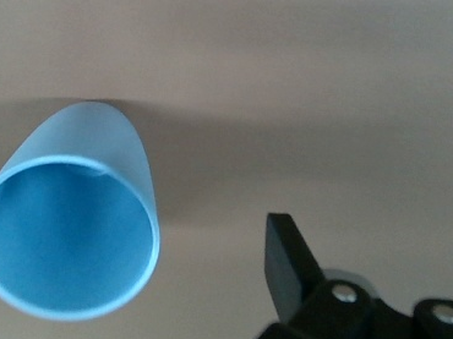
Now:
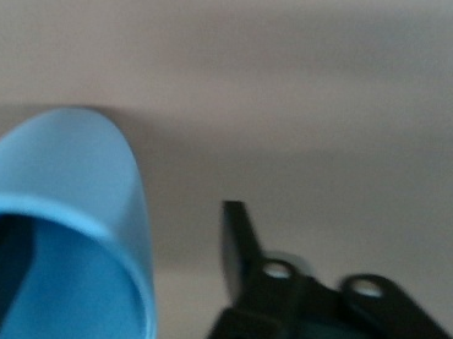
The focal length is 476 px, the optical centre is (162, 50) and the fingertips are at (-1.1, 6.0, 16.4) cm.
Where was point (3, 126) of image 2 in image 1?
[30, 119]
